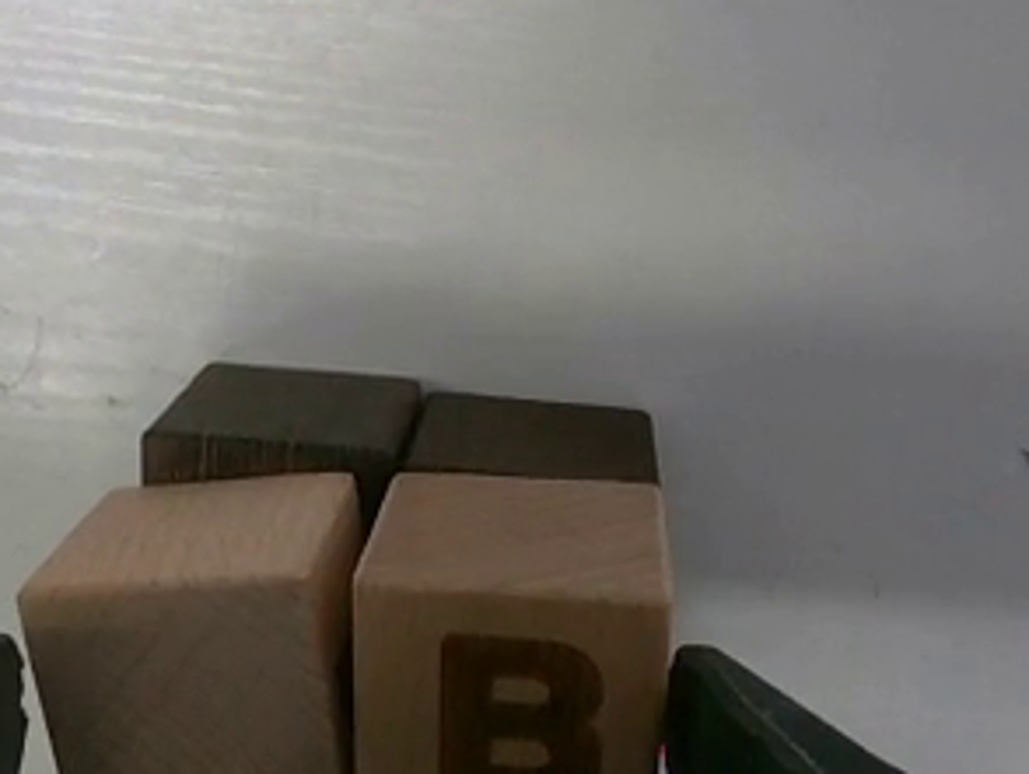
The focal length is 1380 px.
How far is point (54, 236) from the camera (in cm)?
18.1
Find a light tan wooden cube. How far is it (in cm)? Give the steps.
Pixel: (190, 660)
Opposite edges: (29, 660), (348, 660)
Apparent size = 348 - 29 = 319 px
Actual size ≈ 3.2 cm
Distance from the camera = focal length × actual size / apparent size = 1380 × 3.2 / 319 = 13.8 cm
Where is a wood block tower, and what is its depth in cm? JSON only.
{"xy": [355, 593], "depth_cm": 13.2}
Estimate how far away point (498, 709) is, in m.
0.132
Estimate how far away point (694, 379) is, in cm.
17.7
